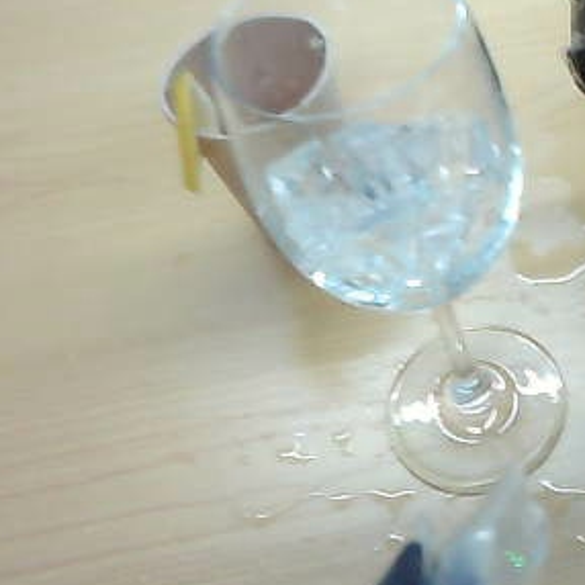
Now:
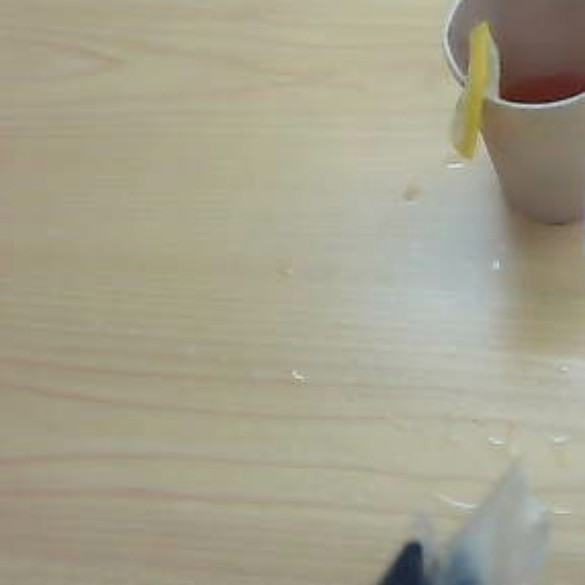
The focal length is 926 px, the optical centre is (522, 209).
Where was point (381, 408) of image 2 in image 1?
[174, 449]
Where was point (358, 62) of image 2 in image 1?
[119, 158]
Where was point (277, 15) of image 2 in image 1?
[36, 135]
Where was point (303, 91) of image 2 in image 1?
[69, 194]
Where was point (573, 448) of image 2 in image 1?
[356, 436]
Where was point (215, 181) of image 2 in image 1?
out of view
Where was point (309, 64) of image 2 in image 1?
[72, 170]
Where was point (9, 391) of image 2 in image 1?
out of view
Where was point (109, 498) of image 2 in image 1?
out of view
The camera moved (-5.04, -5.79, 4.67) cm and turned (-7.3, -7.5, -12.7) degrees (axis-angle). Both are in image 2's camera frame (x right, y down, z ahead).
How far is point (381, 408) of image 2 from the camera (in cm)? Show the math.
Same point in image 1: (174, 449)
Lens distortion: small
Corrected for the turn = (174, 449) rotated by (7.3, 7.5, 12.7) degrees = (283, 256)
Parallax in y = 256 - 408 = -152 px
Pixels from centre = 256 - 209 = 47 px
Depth = (focal length · move down - pixels from centre · move ahead) / parallax = (926 · (-5.79) - 47 · 4.67) / (-152) = (-5361.54 - 219.49) / (-152) = -5581.03 / (-152) = 36.7 cm
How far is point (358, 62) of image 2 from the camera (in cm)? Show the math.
Same point in image 1: (119, 158)
Lens distortion: small
Corrected for the turn = (119, 158) rotated by (7.3, 7.5, 12.7) degrees = (282, -29)
Parallax in y = -29 - 62 = -91 px
Pixels from centre = -29 - 209 = -238 px
Depth = (focal length · move down - pixels from centre · move ahead) / parallax = (926 · (-5.79) - (-238) · 4.67) / (-91) = (-5361.54 - (-1111.46)) / (-91) = -4250.08 / (-91) = 46.7 cm
